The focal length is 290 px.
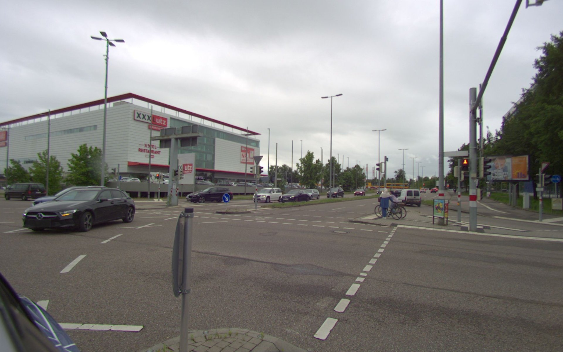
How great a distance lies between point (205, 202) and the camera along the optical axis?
3042cm

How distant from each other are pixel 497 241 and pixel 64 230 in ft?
50.0

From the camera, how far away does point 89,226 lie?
1010cm

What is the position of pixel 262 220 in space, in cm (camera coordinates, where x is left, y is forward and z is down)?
(75, 1483, 225)

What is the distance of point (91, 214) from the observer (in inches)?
399

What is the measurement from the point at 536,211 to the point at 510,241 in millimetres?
19335

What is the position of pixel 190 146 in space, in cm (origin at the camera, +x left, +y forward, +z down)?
(734, 2467, -231)

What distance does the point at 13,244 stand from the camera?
7.43 m

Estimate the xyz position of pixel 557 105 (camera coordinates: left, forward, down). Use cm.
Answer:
(-2916, 3040, -706)

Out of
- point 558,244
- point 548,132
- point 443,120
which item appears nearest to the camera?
point 558,244

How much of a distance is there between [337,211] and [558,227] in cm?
1266

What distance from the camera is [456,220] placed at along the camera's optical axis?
1787 cm

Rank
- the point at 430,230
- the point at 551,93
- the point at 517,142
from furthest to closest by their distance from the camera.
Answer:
the point at 517,142 → the point at 551,93 → the point at 430,230

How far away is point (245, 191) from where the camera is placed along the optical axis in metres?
57.0

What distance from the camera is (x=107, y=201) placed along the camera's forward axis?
11.2 meters

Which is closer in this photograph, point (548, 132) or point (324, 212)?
point (324, 212)

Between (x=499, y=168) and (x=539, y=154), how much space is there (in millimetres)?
9529

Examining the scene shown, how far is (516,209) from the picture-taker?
88.6 feet

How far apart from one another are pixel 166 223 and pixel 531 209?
1201 inches

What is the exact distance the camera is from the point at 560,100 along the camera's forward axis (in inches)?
1185

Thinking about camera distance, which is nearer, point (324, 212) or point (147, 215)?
point (147, 215)

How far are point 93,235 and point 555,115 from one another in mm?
35729

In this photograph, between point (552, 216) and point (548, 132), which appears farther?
point (548, 132)
